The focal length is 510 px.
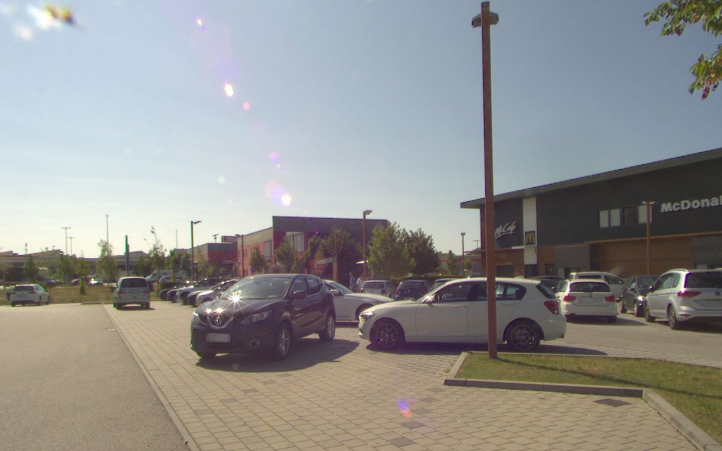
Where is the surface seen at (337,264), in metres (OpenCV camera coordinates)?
(-2.03, 3.18, 42.55)

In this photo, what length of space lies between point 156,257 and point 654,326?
134 feet

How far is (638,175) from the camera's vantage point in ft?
133

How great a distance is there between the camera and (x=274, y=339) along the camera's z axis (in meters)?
9.01

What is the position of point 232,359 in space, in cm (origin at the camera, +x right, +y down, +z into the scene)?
(-246, 247, 951)

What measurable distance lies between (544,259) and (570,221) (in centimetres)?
436

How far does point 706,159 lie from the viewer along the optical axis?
36.0 m

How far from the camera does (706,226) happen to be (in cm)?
3726

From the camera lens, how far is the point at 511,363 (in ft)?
27.4

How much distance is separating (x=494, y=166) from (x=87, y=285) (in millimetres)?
78379

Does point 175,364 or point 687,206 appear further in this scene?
point 687,206

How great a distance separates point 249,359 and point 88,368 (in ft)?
9.12

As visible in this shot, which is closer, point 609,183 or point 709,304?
point 709,304

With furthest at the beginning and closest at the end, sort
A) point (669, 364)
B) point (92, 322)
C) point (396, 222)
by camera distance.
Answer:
point (396, 222), point (92, 322), point (669, 364)

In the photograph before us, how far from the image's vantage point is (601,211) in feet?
147

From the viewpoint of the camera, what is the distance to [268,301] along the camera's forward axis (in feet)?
31.3

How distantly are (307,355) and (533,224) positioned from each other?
44.8 metres

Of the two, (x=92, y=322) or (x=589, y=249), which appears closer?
(x=92, y=322)

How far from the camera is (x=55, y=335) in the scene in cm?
1335

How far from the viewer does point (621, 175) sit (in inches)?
1626

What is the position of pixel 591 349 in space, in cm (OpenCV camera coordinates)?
(479, 249, 1074)

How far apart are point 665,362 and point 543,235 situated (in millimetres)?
43074

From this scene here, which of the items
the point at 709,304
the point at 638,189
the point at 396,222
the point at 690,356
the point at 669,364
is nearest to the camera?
the point at 669,364
